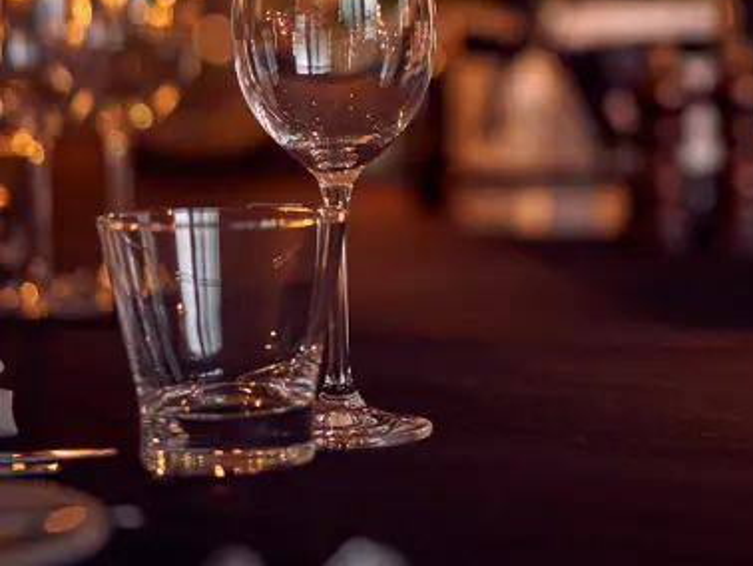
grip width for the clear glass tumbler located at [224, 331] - 0.07 m
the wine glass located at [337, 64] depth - 1.29 m
